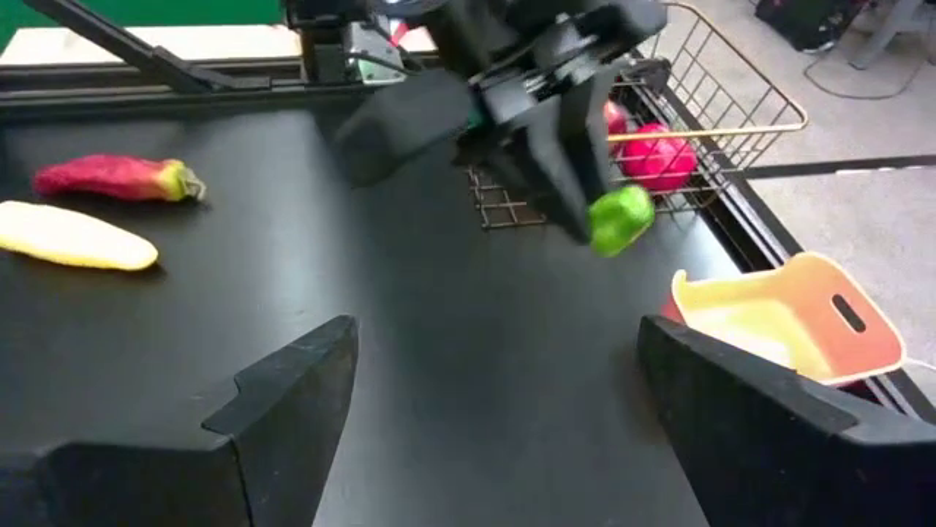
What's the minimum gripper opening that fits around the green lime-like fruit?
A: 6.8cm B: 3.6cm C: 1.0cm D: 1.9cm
B: 3.6cm
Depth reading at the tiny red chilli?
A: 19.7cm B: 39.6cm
B: 39.6cm
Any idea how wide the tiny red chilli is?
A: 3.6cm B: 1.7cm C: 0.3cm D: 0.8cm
A: 3.6cm
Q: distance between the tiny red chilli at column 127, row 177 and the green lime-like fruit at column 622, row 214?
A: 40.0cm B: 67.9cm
A: 40.0cm
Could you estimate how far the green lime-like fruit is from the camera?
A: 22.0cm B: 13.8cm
A: 22.0cm
